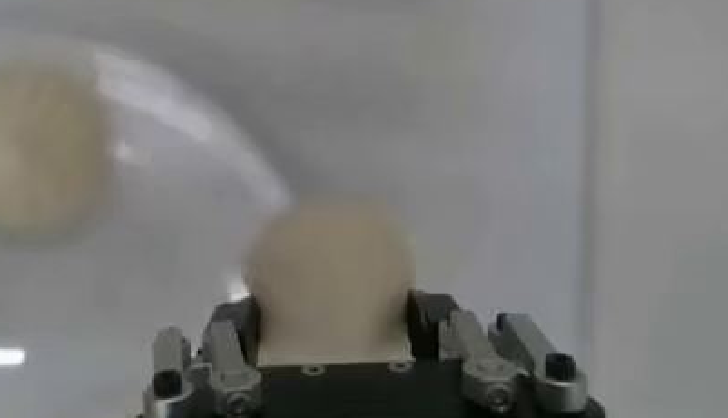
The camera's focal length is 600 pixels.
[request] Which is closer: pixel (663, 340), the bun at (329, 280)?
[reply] The bun at (329, 280).
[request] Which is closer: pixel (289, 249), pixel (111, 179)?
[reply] Pixel (289, 249).
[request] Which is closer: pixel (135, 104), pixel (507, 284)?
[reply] Pixel (135, 104).
